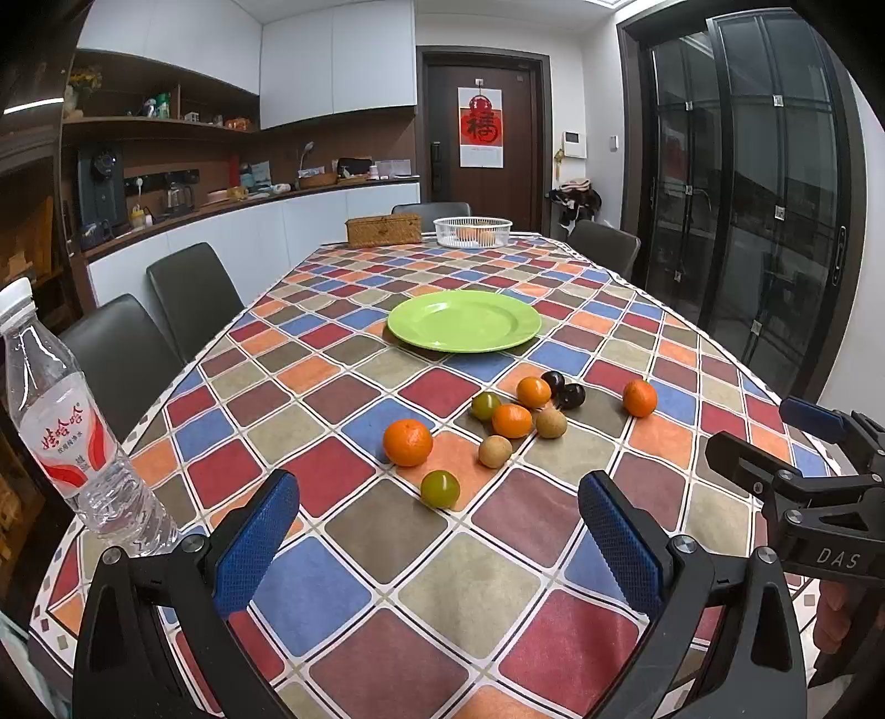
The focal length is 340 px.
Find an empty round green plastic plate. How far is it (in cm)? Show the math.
Location: (463, 321)
Endpoints: (387, 317), (541, 325)
Apparent size = sqrt((541 - 387)^2 + (325 - 317)^2) = 154 px
True size: about 22.0 cm
Depth = focal length * true size / apparent size = 340 * 22.0 / 154 = 48.6 cm
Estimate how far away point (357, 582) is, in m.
0.184
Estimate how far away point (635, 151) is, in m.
1.458
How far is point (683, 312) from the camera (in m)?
1.496
